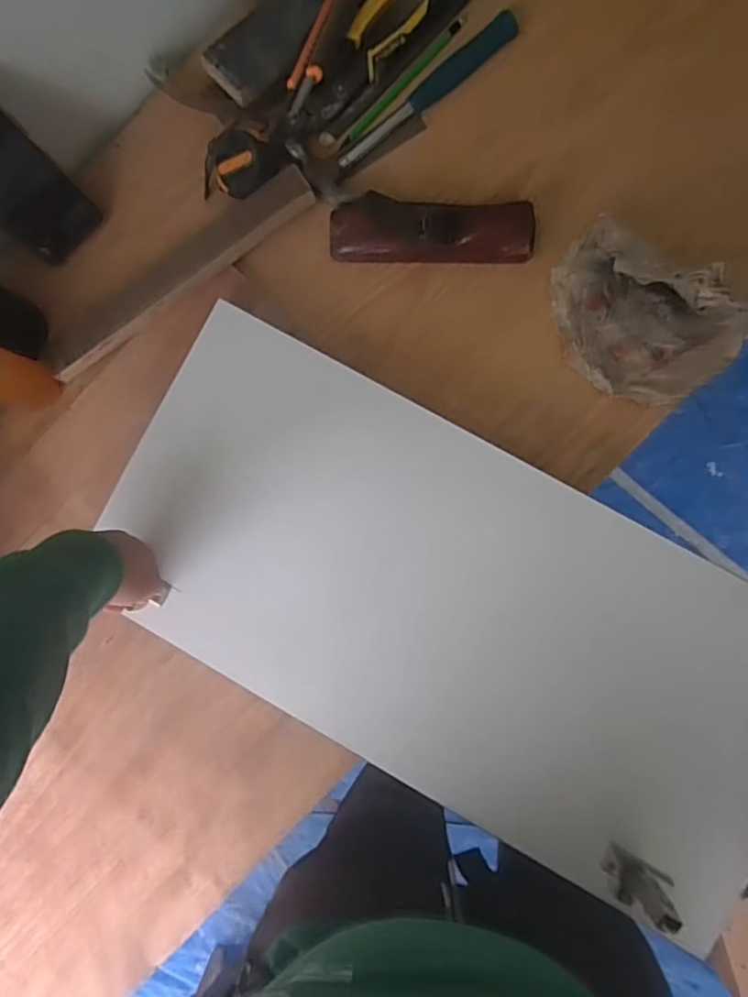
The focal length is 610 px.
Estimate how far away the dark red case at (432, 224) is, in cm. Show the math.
Edge pixels: (329, 226), (535, 234)
Physical span across the view ≈ 19.9 cm
Span in pixels = √((535 − 329)² + (234 − 226)²) = 206 px
Distance = focal length × physical span ÷ span in pixels = 610 × 19.9 ÷ 206 = 58.9 cm
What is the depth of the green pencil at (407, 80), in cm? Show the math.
Edge pixels: (464, 18), (342, 146)
Physical span across the view ≈ 17.6 cm
Span in pixels = √((464 − 342)² + (146 − 18)²) = 177 px
Distance = focal length × physical span ÷ span in pixels = 610 × 17.6 ÷ 177 = 60.7 cm
